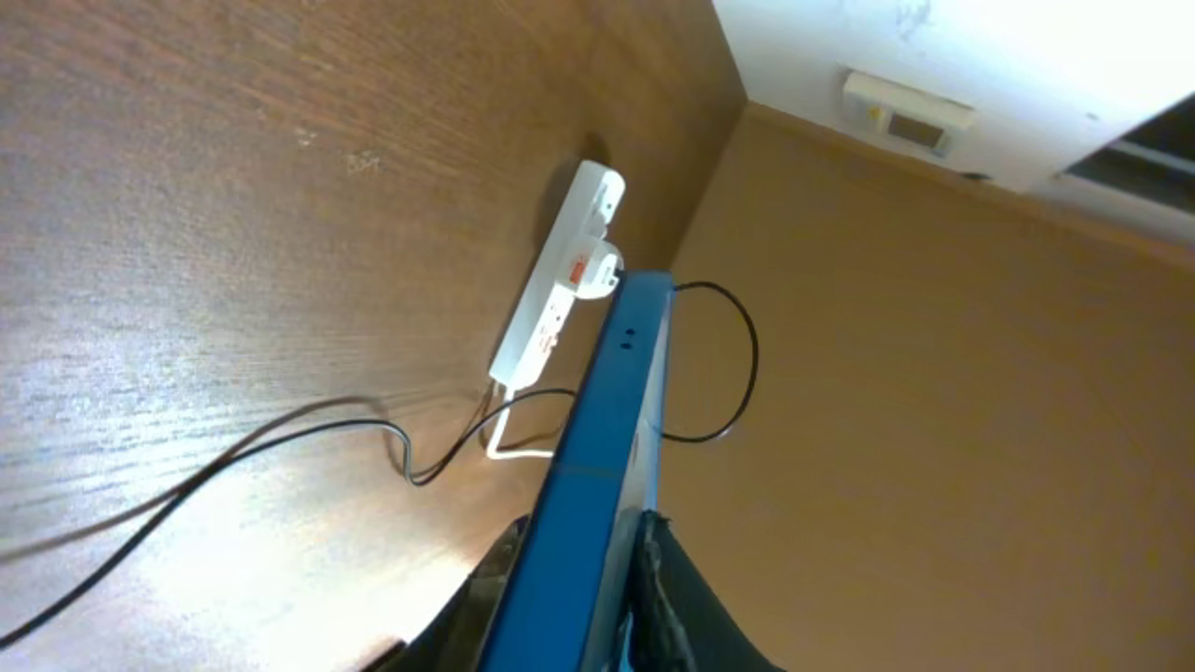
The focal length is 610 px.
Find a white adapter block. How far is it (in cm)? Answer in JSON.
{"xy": [579, 262], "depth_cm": 48.7}
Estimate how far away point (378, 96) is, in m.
0.29
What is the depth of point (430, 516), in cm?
56.6
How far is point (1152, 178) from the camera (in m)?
0.58
